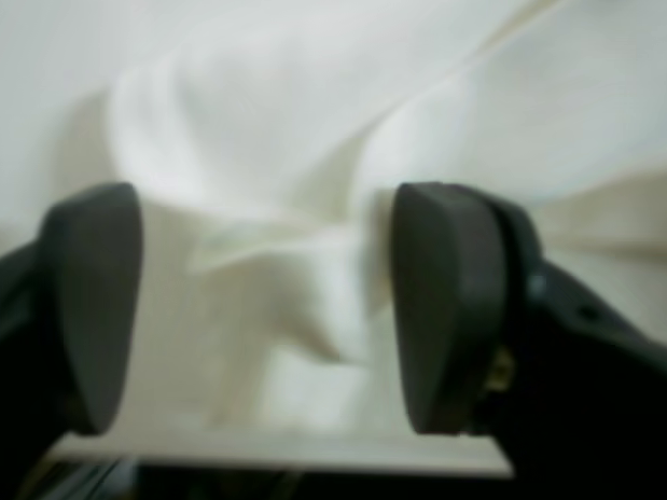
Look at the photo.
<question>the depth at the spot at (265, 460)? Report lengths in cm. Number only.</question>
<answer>19.0</answer>
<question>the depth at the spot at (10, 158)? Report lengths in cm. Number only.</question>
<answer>20.5</answer>
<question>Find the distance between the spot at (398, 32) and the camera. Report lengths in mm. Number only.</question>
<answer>154</answer>
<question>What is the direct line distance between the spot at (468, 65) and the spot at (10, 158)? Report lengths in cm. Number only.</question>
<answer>16.2</answer>
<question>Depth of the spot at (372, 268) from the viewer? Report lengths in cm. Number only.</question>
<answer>16.3</answer>
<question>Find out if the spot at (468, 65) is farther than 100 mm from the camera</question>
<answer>Yes</answer>
